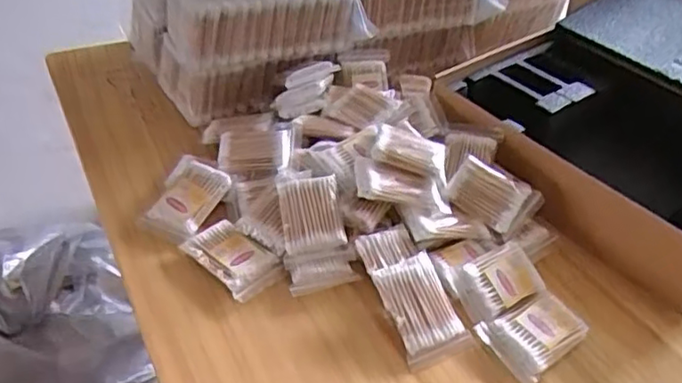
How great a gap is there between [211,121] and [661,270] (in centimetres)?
52.5

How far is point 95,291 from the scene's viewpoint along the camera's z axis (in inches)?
40.16

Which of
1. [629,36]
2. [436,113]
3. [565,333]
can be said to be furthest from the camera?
[629,36]

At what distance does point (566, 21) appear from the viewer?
869 millimetres

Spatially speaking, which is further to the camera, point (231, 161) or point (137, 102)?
point (137, 102)

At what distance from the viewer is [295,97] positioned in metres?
0.748

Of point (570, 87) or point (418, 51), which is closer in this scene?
point (570, 87)

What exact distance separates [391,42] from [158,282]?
1.499 feet

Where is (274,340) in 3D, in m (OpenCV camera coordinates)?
(-0.058, 0.130, 0.545)

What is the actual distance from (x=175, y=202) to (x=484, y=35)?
0.554 metres

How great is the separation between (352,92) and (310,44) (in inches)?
3.19

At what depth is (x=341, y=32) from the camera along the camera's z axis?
79.8cm

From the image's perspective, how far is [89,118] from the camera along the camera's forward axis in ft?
2.727

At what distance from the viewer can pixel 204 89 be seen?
0.780 meters

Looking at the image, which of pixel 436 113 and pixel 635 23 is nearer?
pixel 436 113

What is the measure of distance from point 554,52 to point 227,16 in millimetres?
448

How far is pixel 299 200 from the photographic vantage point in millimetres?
626

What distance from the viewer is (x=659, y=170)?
0.759 m

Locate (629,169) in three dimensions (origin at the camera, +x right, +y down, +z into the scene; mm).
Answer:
(353, -27, 769)

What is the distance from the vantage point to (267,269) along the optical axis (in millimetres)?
599

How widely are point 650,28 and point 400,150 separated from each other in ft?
1.450

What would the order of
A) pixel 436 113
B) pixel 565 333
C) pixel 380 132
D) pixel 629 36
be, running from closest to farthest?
pixel 565 333 → pixel 380 132 → pixel 436 113 → pixel 629 36

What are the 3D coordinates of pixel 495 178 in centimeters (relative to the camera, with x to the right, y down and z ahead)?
(16.0, -1.3, 65.0)
